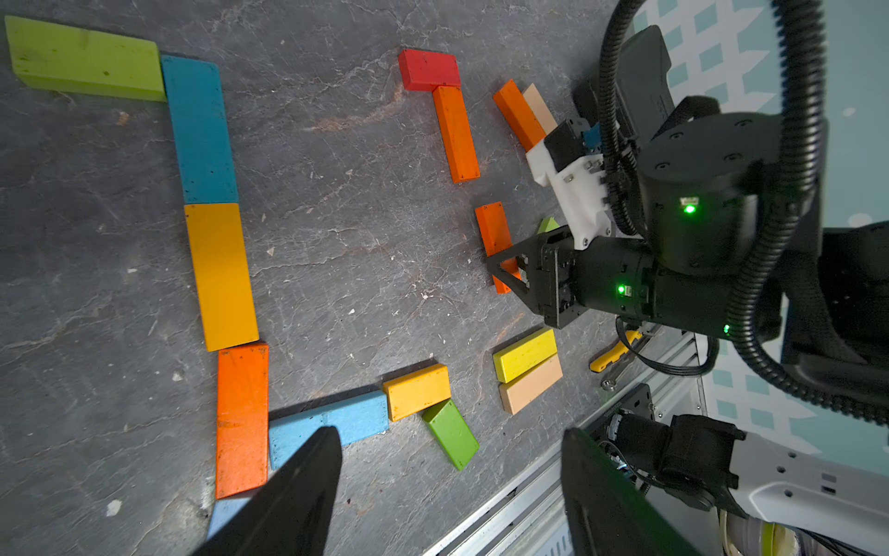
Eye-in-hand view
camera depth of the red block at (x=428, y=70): 30 cm
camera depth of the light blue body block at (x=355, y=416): 25 cm
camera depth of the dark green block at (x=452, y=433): 29 cm
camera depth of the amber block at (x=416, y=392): 27 cm
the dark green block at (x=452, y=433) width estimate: 3 cm
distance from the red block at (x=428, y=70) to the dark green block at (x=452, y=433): 33 cm
